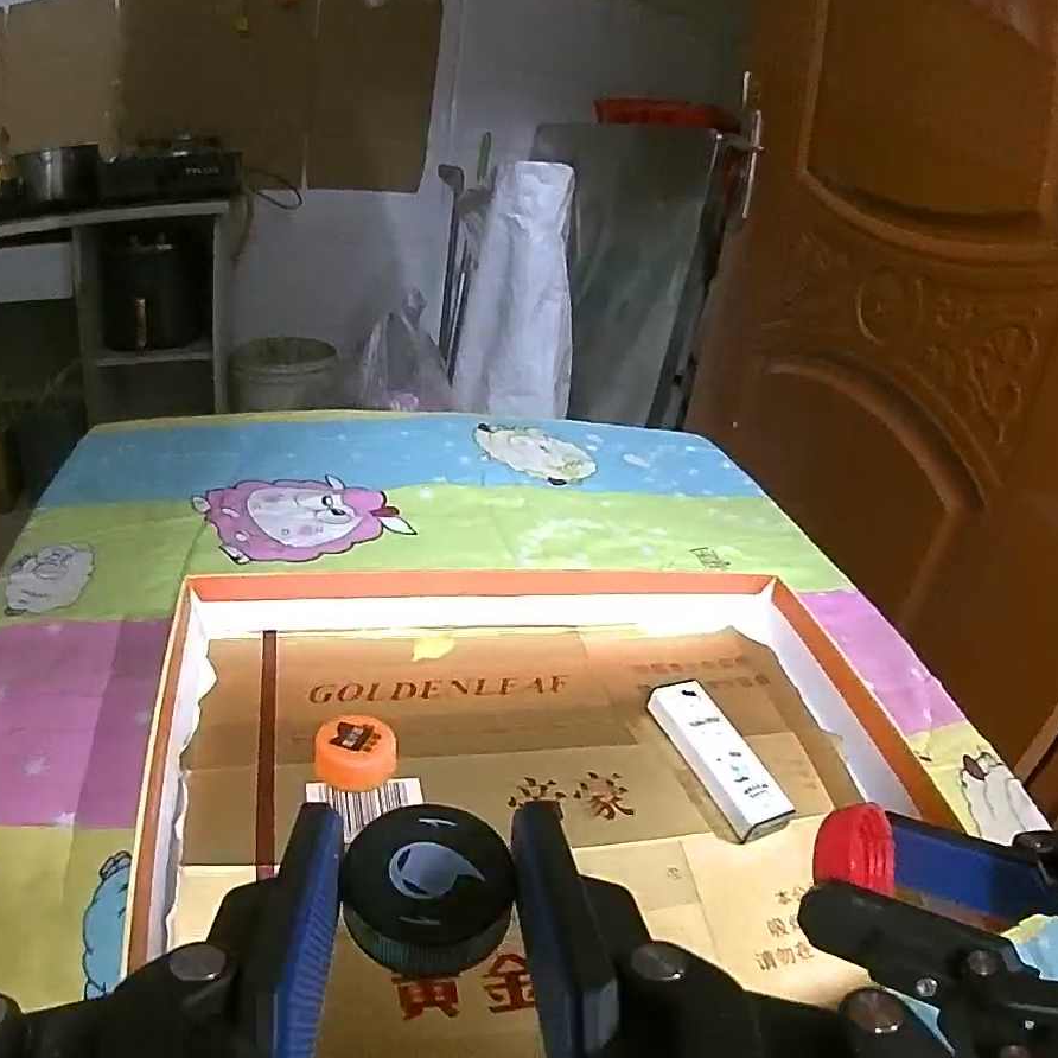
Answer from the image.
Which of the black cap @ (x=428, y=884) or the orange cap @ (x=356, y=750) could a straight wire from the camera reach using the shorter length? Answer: the black cap
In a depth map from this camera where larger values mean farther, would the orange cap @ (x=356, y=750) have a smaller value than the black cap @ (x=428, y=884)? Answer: no
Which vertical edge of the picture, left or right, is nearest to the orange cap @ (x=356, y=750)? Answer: left
